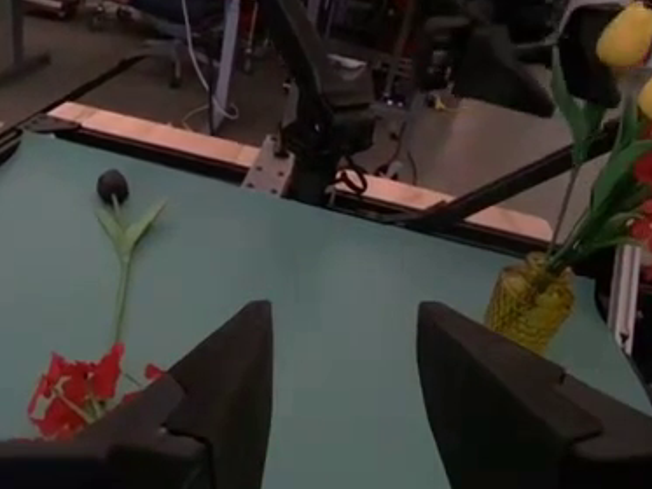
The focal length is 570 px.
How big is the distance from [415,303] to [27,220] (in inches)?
16.62

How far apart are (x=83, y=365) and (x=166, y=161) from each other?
0.458 metres

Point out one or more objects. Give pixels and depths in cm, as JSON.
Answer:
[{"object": "dark-headed stem", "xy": [112, 187], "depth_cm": 63.9}, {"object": "red flower", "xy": [81, 392], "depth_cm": 35.4}, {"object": "amber vase", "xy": [530, 301], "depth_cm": 55.2}]

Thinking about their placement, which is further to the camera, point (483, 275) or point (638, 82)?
point (483, 275)

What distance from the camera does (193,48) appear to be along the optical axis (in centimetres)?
328.7

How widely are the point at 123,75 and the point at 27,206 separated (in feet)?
10.793

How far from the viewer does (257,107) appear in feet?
11.666

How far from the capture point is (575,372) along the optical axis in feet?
1.908

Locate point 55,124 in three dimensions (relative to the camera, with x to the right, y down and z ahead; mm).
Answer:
(-375, -166, 758)

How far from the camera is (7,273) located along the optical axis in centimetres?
50.8

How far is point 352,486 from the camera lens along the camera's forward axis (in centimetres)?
41.0

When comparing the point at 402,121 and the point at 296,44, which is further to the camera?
the point at 402,121

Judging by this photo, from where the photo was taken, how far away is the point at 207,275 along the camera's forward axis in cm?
57.6

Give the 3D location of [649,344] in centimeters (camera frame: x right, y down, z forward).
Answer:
(41.9, 13.0, 75.6)

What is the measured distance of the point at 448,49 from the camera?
42.1cm

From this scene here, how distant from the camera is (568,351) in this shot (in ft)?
1.993

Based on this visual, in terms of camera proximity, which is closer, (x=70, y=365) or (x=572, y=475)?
(x=572, y=475)

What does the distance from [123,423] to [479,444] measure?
1.88 inches
